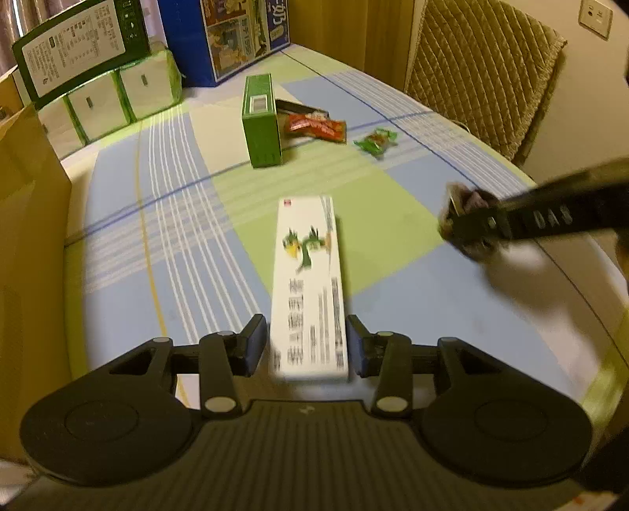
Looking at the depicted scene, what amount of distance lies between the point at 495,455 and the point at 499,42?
2.689 ft

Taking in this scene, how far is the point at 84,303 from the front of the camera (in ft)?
0.61

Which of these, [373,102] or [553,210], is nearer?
[553,210]

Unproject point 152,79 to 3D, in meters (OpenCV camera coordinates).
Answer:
(-0.226, -0.247, 0.334)

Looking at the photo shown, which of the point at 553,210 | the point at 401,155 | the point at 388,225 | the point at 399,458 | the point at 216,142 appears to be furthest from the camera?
the point at 216,142

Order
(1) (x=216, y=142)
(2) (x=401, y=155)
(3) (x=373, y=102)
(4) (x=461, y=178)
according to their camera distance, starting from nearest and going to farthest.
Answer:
(4) (x=461, y=178), (2) (x=401, y=155), (1) (x=216, y=142), (3) (x=373, y=102)

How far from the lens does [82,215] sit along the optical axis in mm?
248

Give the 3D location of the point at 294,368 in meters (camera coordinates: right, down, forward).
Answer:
(-0.006, 0.056, 0.128)

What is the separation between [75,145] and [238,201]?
335 millimetres

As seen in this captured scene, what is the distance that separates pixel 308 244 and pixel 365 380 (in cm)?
8.5

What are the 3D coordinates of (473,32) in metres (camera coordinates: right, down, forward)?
(0.434, -0.560, 0.508)

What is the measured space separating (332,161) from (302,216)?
108 millimetres

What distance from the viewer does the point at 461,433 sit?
0.04 metres

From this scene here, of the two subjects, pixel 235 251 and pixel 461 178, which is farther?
pixel 461 178

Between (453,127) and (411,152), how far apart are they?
10.9 cm

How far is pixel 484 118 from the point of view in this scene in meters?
0.61

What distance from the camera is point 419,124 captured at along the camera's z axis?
0.33m

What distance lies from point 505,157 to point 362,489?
0.80 meters

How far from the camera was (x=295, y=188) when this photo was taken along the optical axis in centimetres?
25.3

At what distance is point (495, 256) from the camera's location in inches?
7.85

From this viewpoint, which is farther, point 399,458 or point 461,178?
point 461,178

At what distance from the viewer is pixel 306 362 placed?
13.0 centimetres

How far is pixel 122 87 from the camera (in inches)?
12.38
